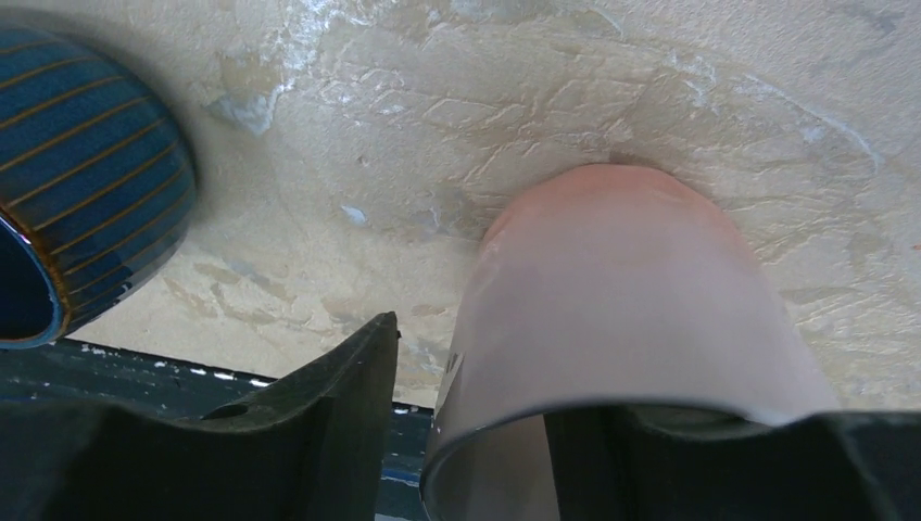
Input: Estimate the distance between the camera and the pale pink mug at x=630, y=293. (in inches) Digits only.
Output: 4
